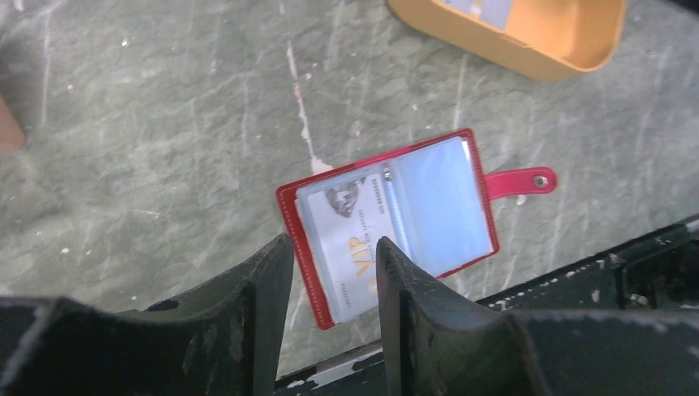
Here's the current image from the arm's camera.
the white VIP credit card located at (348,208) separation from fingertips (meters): 0.088
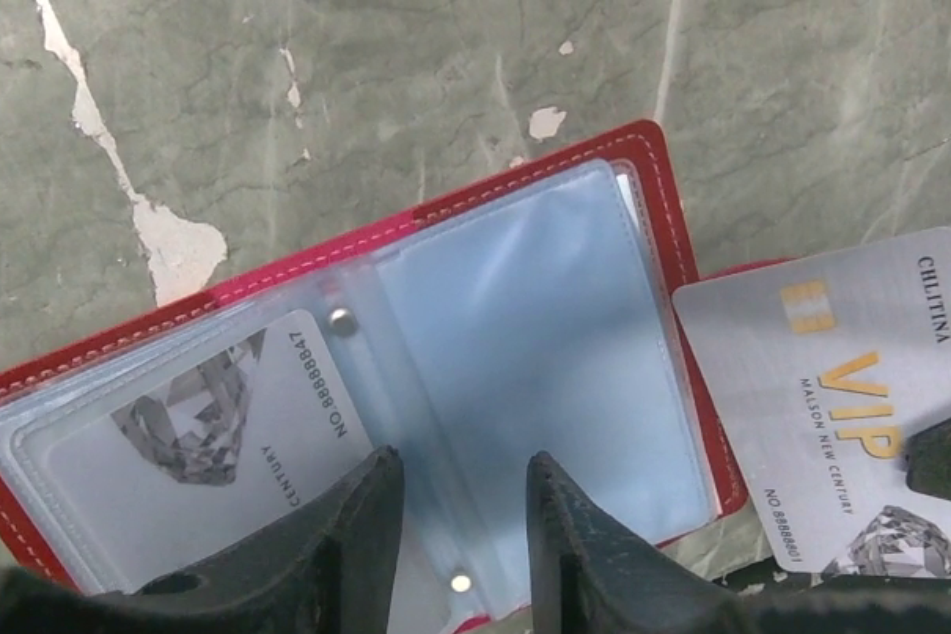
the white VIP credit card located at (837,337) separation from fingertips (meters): 0.081
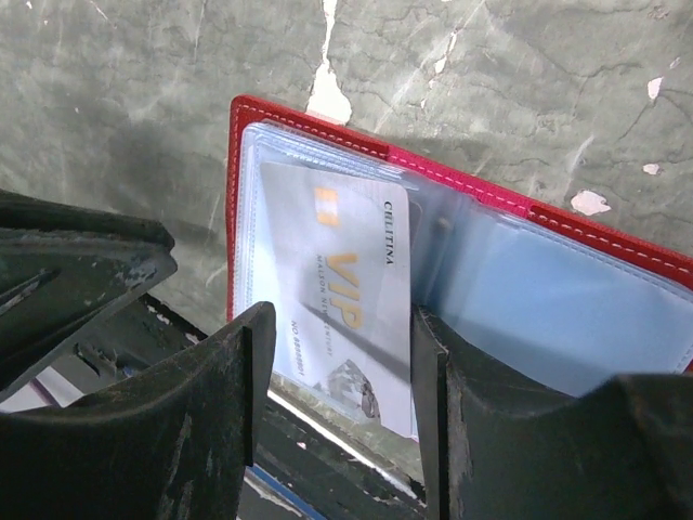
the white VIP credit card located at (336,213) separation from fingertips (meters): 0.034
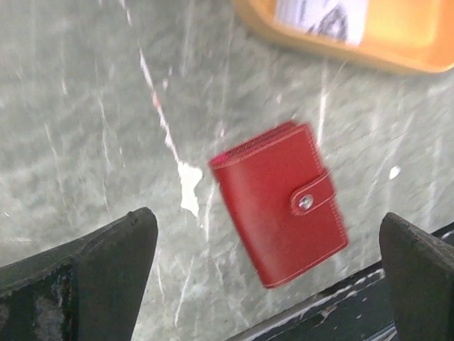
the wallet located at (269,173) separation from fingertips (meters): 0.119
